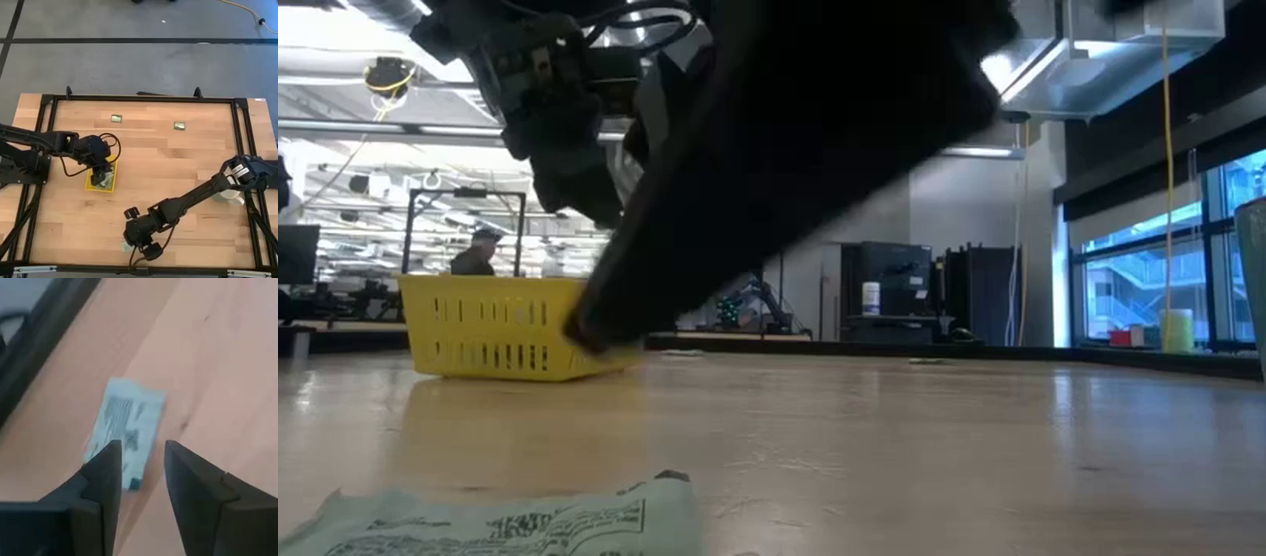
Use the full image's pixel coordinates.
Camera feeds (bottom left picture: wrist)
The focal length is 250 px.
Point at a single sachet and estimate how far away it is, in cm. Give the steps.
Position in the image: (126, 426)
Endpoints: (95, 424), (153, 443)
Apparent size = sqrt((153 - 95)**2 + (443 - 424)**2) = 61 px
Physical size ~ 3.5 cm
Depth = focal length * physical size / apparent size = 250 * 3.5 / 61 = 14.3 cm
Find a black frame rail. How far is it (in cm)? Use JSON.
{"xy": [18, 347], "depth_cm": 16.0}
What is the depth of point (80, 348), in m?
0.161
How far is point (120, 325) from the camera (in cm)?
16.3
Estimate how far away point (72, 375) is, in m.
0.156
